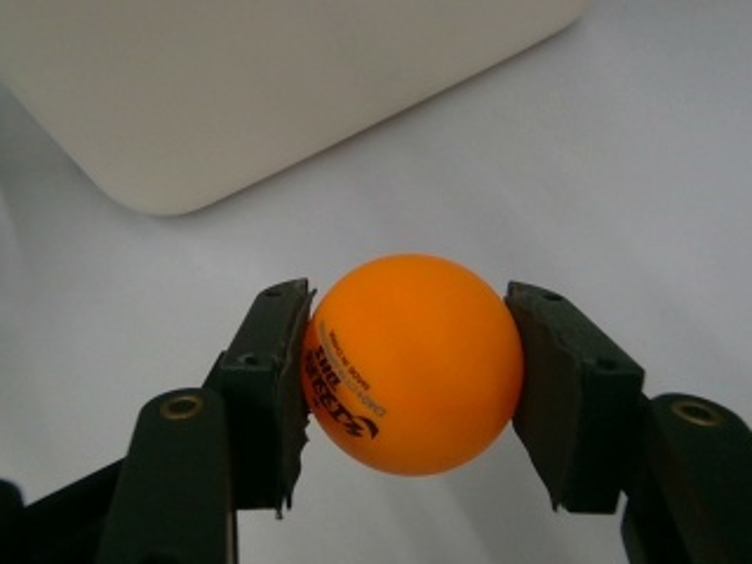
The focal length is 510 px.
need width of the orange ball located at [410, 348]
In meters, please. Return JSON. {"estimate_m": 0.036}
